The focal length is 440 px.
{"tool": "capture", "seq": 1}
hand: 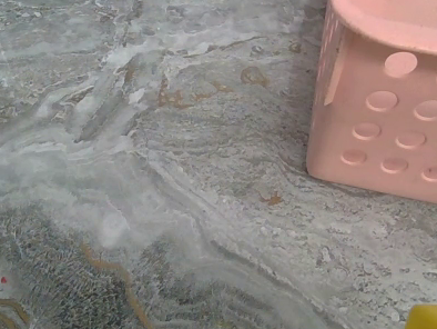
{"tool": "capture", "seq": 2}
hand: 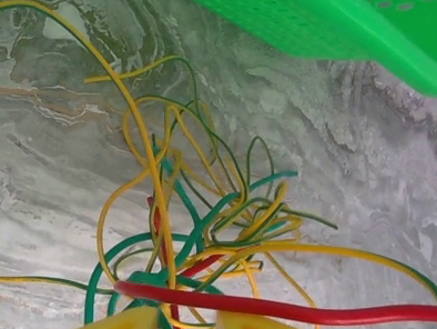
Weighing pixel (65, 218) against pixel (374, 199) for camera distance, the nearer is pixel (65, 218).
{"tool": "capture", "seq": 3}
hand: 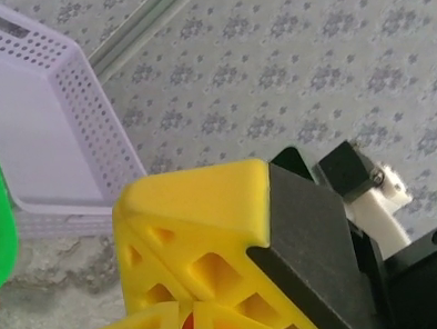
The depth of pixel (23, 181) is 52.5 centimeters.
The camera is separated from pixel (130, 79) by 85.3 centimeters.
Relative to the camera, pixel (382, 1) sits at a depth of 68.3 centimeters.
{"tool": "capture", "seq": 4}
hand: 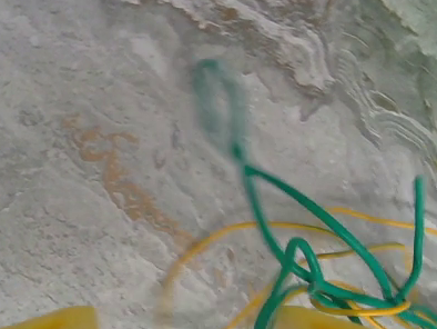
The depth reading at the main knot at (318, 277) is 18.7 centimeters.
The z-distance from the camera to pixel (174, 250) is 16.2 centimeters.
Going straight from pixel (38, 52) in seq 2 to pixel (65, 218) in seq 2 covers 7.1 centimeters.
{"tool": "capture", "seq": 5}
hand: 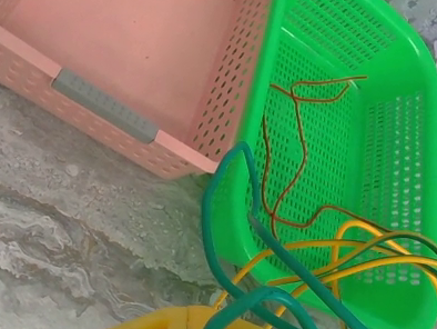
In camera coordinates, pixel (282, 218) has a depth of 47.1 centimeters.
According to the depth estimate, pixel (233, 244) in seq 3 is 10.0 centimeters from the camera.
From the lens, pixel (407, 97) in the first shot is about 13.3 centimeters away.
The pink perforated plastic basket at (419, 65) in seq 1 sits 12.4 centimeters from the camera.
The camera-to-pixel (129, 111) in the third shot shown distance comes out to 85.0 centimeters.
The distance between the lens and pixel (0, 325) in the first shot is 14.6 centimeters.
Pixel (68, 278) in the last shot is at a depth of 33.0 centimeters.
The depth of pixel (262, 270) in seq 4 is 17.6 centimeters.
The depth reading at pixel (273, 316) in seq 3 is 10.2 centimeters.
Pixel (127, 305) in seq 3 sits 11.7 centimeters from the camera.
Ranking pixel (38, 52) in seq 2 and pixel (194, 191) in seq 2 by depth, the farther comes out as pixel (194, 191) in seq 2.
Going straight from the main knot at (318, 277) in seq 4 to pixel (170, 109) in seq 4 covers 9.4 centimeters.
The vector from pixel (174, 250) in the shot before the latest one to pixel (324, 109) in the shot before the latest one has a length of 8.5 centimeters.
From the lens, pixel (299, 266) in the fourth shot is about 18.3 centimeters away.
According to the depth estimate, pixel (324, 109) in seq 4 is 18.6 centimeters from the camera.
